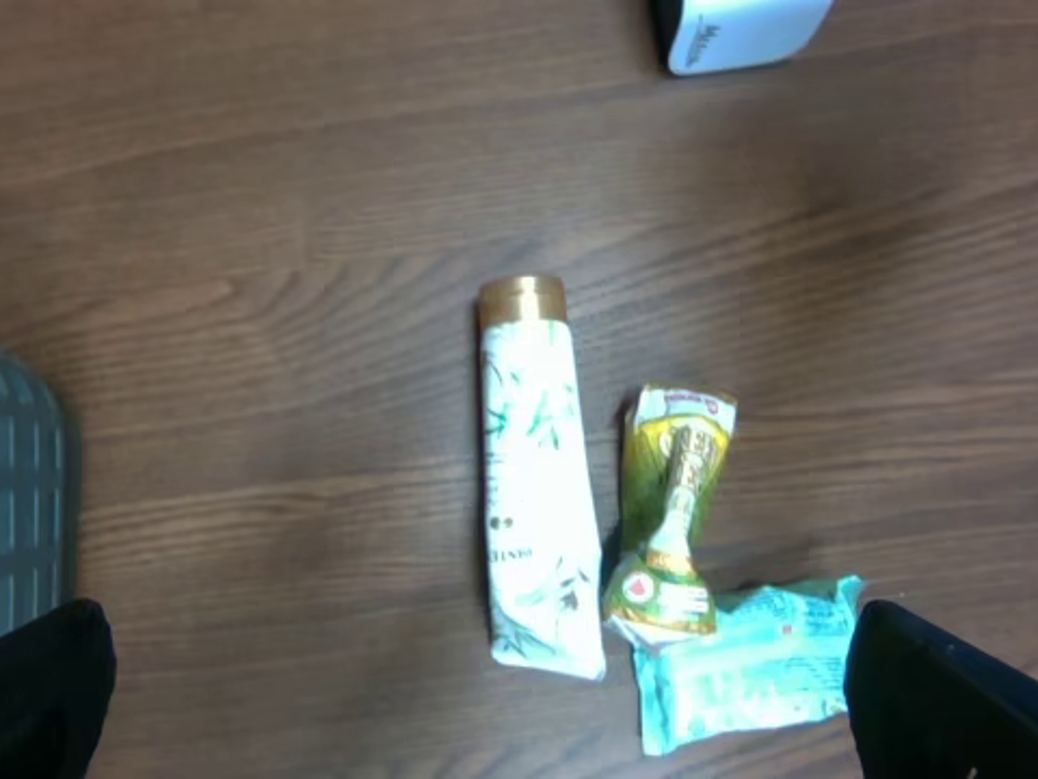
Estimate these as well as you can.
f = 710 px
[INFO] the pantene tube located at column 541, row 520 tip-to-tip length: 20.3cm.
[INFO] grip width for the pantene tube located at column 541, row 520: 5.3cm.
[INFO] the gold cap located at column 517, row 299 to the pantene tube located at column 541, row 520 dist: 11.6cm.
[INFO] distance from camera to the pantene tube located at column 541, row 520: 35.9cm.
